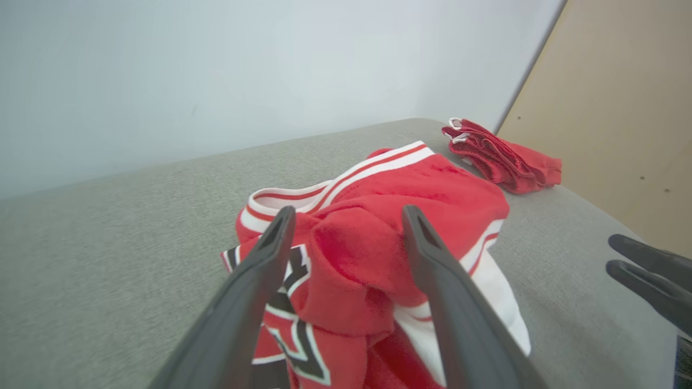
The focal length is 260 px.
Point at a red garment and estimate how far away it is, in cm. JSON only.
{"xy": [512, 165], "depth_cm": 34.1}
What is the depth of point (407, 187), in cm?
15.2
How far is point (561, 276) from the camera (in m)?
0.262
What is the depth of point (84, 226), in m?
0.182
